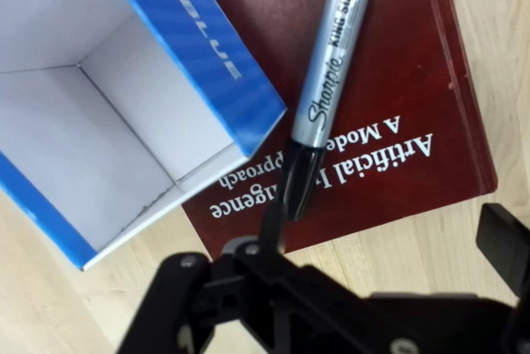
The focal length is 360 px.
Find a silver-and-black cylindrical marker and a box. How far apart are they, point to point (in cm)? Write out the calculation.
Silver-and-black cylindrical marker: pixel (327, 87), depth: about 18.5 cm
Box: pixel (142, 106), depth: about 22.2 cm
Offset across the image: about 11.3 cm
Depth offset = 22.2 - 18.5 = 3.7 cm
Distance = sqrt(offset across the image^2 + depth offset^2) = sqrt(11.3^2 + 3.7^2) = 11.9 cm
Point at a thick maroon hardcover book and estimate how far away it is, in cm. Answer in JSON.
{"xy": [408, 165], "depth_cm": 21.7}
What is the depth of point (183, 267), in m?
0.103
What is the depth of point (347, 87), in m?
0.205
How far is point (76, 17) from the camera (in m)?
0.164
